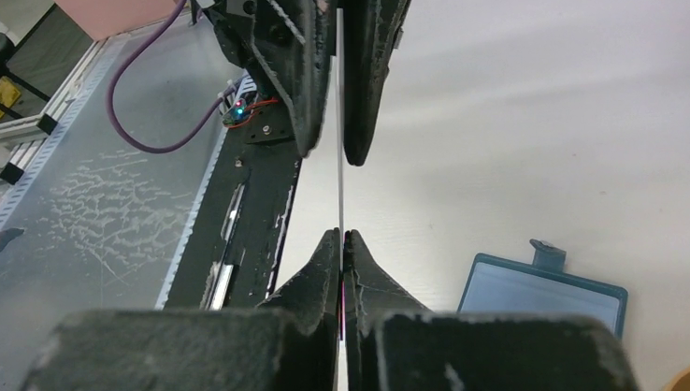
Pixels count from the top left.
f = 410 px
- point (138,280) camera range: 43.3cm
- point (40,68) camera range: 333.1cm
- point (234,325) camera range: 3.3cm
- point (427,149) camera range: 40.6cm
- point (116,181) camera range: 55.1cm
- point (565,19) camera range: 44.4cm
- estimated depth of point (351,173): 42.1cm
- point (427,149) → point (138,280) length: 33.5cm
